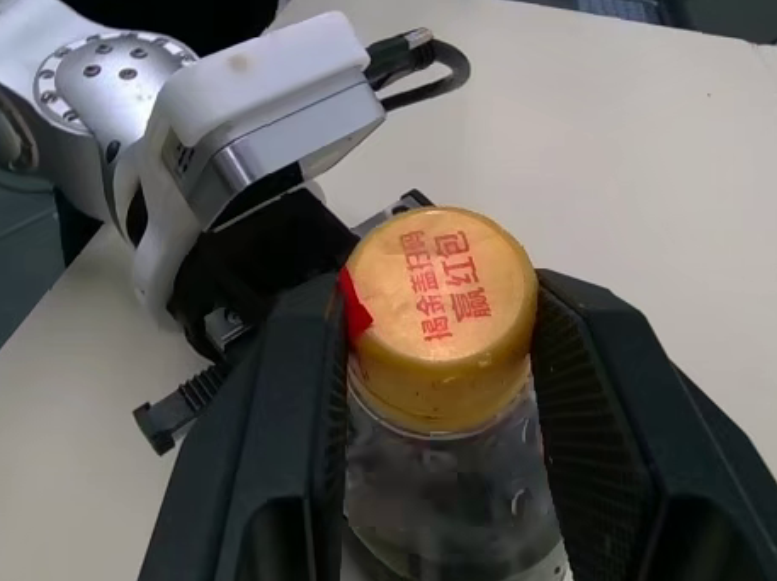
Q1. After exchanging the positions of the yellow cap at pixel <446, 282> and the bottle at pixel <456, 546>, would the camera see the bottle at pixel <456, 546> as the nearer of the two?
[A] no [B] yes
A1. [B]

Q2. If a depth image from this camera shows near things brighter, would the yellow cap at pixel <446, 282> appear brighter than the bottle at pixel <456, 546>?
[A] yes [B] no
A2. [A]

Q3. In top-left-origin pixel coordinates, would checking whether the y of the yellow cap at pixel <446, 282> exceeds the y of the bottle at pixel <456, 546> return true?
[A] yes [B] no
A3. [B]

